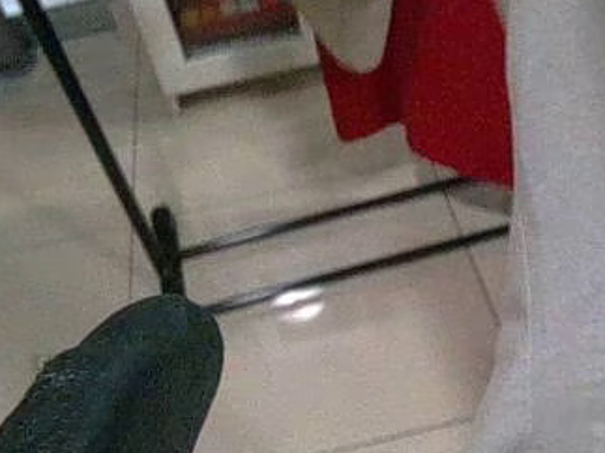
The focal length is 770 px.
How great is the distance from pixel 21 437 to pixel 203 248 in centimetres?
113.2

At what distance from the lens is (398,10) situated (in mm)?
943

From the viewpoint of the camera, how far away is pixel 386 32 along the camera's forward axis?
0.926 meters

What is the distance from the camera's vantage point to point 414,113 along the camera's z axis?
1.028 meters

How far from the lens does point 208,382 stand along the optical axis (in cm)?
9.4

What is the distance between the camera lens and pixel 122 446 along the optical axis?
0.070 m

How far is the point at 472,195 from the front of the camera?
117.6 cm

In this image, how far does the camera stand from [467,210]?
45.54 inches

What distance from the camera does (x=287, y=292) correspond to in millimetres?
1113

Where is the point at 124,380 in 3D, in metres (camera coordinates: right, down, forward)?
(-0.017, 0.015, 0.074)

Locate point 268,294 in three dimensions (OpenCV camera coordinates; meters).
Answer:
(-0.047, 0.101, 1.112)

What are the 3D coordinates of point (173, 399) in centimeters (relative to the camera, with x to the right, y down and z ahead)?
(-1.3, 1.8, 7.9)

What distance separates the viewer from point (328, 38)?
3.139ft
